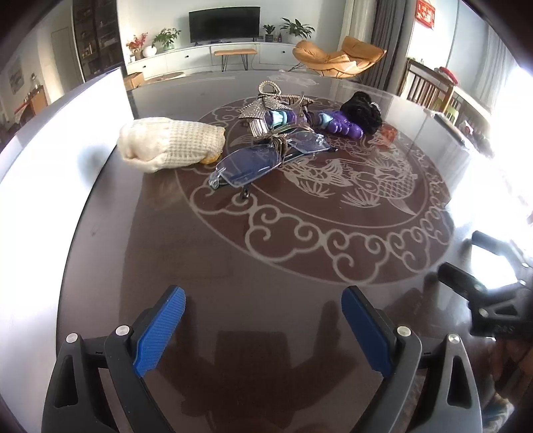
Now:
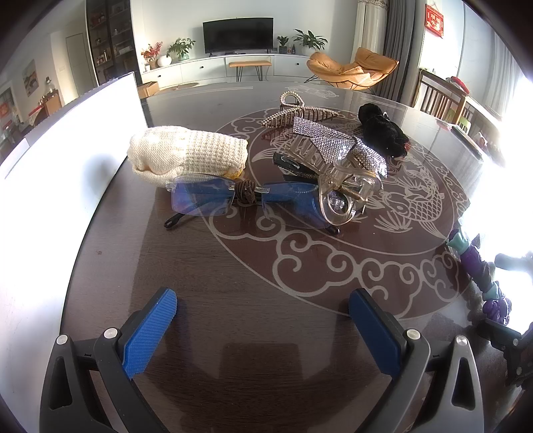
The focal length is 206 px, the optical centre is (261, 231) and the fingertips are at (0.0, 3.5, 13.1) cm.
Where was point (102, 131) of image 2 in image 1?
[93, 123]
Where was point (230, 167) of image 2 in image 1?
[208, 151]
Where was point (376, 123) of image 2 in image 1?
[351, 105]
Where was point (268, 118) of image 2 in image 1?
[246, 107]
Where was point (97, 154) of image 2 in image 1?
[88, 144]
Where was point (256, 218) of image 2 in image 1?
[232, 195]
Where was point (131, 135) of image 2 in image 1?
[120, 126]
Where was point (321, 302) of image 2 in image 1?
[288, 266]
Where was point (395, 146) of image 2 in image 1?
[369, 129]
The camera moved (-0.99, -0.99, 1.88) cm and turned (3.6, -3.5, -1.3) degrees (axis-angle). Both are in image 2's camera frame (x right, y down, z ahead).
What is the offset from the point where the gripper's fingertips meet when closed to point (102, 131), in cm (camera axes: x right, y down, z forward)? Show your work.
In image 1: (93, 123)
Lens distortion: too large to triangulate
Estimated depth ≈ 15.3 cm
Right of the camera ≈ -17.3 cm
Down from the camera ≈ -10.9 cm
From the fingertips = (right, down, depth) − fingertips = (-17.3, -10.9, 15.3) − (0.0, 3.5, 13.1) = (-17.3, -14.4, 2.2) cm
Would the fingertips close on that exact spot? no
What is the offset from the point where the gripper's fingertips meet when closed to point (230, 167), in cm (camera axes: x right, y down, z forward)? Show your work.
In image 1: (208, 151)
Lens distortion: small
Without the rotation = (208, 151) rotated by (-3.6, 3.5, 1.3) degrees = (224, 166)
Shift in x = 224 − 230 = -6 px, too small to triangulate
Estimated depth ≈ 16.6 cm
Right of the camera ≈ -2.7 cm
Down from the camera ≈ -5.4 cm
From the fingertips = (right, down, depth) − fingertips = (-2.7, -5.4, 16.6) − (0.0, 3.5, 13.1) = (-2.7, -8.9, 3.5) cm
Would the fingertips close on that exact spot? no
